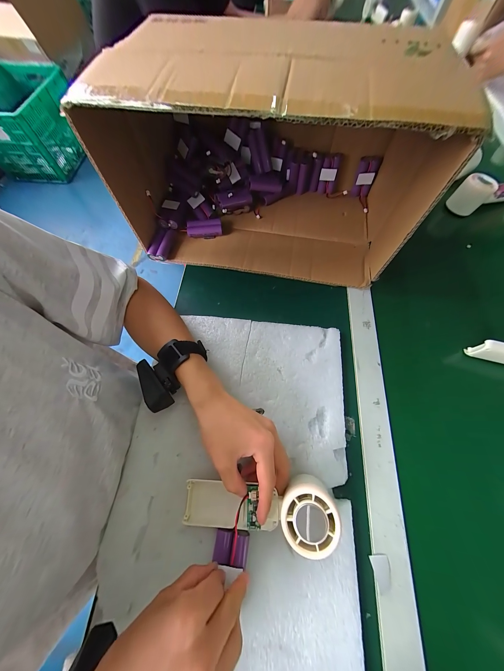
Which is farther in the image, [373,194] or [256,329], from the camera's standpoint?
[373,194]

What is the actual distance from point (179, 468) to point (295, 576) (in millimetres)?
168

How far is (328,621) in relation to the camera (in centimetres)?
21.4

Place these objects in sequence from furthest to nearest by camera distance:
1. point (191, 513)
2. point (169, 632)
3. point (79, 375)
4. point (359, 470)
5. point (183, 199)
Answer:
point (183, 199), point (359, 470), point (191, 513), point (79, 375), point (169, 632)

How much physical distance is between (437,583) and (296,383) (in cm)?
48.9

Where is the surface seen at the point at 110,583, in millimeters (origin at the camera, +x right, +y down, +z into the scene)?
(-149, 262, 225)

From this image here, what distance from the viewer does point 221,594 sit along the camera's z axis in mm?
181

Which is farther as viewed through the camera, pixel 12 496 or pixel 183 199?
pixel 183 199

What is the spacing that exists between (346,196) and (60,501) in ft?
2.122

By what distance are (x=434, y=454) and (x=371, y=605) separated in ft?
1.386

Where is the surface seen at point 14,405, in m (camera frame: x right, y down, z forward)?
(-0.170, 0.050, 0.153)

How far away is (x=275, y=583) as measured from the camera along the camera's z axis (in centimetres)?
22.4

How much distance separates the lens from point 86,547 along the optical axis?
21.9 centimetres

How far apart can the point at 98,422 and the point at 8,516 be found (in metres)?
0.082

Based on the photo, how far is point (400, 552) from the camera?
23.9 cm

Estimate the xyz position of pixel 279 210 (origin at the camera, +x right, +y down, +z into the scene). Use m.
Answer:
(0.059, -0.264, 0.453)

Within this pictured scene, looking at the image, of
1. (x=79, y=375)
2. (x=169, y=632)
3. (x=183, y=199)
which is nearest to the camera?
(x=169, y=632)

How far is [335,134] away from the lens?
1.253 feet

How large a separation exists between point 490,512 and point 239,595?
0.555 m

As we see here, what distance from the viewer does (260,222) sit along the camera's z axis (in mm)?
443

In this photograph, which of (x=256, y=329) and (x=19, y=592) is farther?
(x=256, y=329)

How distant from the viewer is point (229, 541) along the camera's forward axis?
0.229 m

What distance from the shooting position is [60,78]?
140.3 centimetres
